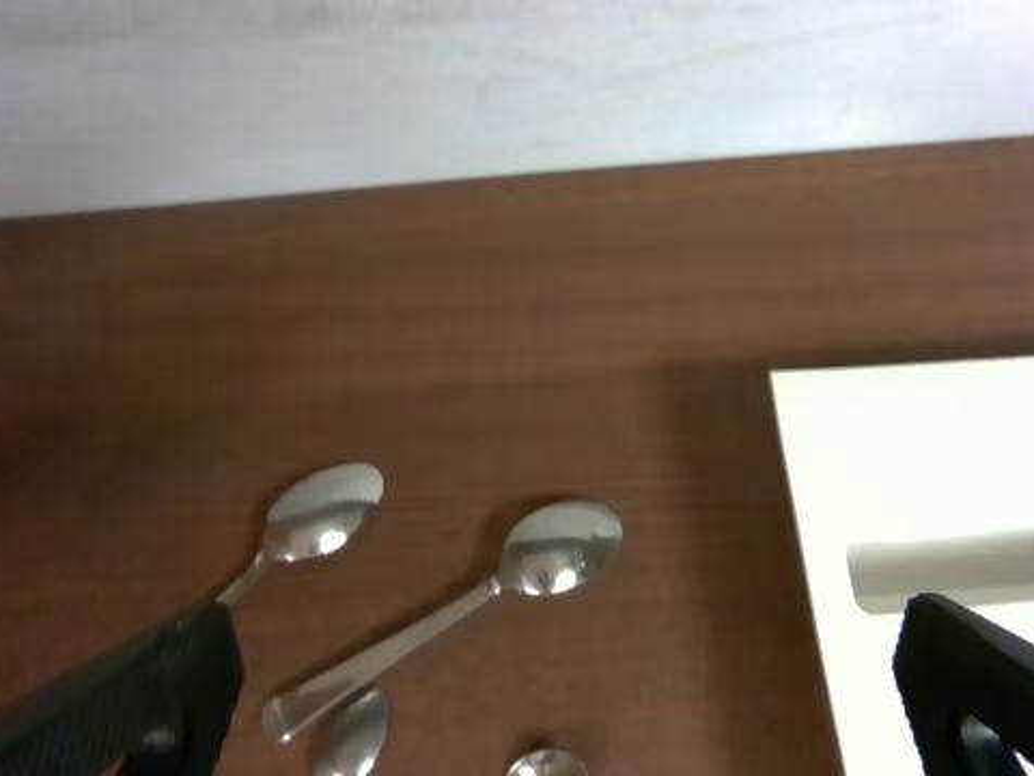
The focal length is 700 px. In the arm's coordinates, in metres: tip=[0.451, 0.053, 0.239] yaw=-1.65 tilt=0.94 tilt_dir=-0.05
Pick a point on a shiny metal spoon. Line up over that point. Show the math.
Shiny metal spoon: pixel (324, 507)
Going straight down, the gripper lands at: (591, 721)
Offset right in the image ≈ -0.134 m
Offset up in the image ≈ 0.096 m
Image right, in the arm's axes = (cos(yaw), sin(yaw)) = (cos(-1.65), sin(-1.65)) = (-0.079, -0.997)
Image up, in the arm's axes = (-sin(yaw), cos(yaw)) = (0.997, -0.079)
Move = offset right × image right + offset up × image up = -0.134 × (-0.079, -0.997) + 0.096 × (0.997, -0.079) = (0.106, 0.126) m
Target = tip + move = (0.451, 0.053) + (0.106, 0.126) = (0.557, 0.179) m
Length of the move = √(0.106² + 0.126²) = 0.165 m
Lined up already (within 0.02 m)? 0.165 ≥ 0.02, so no
